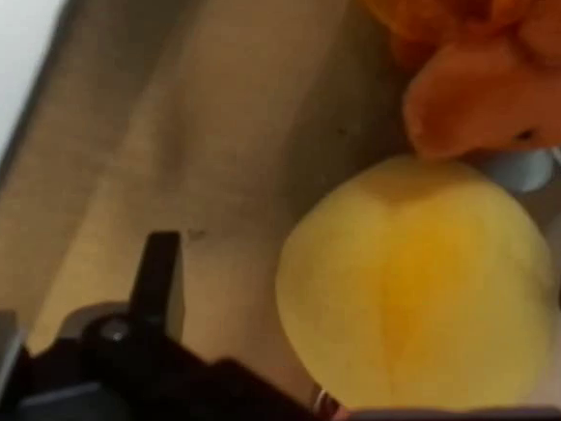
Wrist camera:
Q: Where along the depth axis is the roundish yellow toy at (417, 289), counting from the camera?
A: 0.149 m.
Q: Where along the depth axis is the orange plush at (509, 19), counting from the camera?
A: 0.137 m.
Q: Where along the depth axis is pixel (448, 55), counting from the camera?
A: 0.144 m.
